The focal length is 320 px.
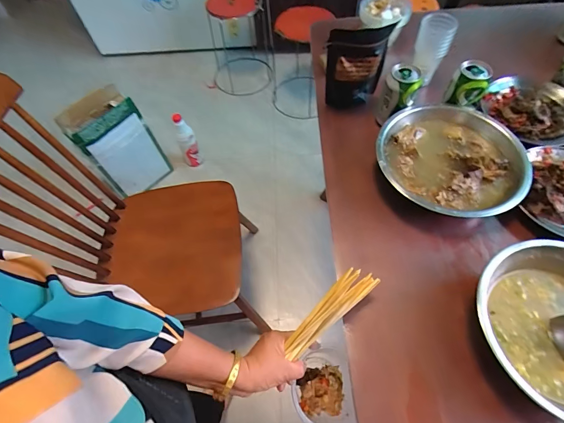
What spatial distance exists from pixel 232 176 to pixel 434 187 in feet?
3.948

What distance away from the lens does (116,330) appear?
326mm

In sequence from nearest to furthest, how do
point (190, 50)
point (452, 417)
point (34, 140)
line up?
point (452, 417) < point (34, 140) < point (190, 50)

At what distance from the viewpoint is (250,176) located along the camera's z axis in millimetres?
1617

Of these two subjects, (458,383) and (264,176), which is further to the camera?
(264,176)

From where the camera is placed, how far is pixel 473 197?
0.527m

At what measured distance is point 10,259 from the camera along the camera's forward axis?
28.0cm

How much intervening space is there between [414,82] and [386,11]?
0.312 m

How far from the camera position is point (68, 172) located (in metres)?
0.810

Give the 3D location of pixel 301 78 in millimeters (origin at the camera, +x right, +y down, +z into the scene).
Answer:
(111, -760, 1807)

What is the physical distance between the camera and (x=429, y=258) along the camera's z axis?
1.692 ft

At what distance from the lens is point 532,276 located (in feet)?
1.548

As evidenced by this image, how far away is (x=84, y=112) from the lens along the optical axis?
117.3 centimetres

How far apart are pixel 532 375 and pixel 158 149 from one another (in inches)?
57.28

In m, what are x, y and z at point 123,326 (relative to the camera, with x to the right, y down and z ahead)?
(-0.166, 0.121, 0.330)

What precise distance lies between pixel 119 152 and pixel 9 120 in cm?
58.1

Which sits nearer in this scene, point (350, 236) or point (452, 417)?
point (452, 417)

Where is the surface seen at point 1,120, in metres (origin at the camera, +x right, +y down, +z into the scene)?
(-0.576, -0.186, 0.648)

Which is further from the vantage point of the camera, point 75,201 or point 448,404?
point 75,201

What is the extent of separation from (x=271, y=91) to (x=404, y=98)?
51.64 inches

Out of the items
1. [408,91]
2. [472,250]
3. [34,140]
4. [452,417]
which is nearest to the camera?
[452,417]

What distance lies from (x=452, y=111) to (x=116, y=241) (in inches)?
36.22

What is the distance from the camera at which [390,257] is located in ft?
1.729
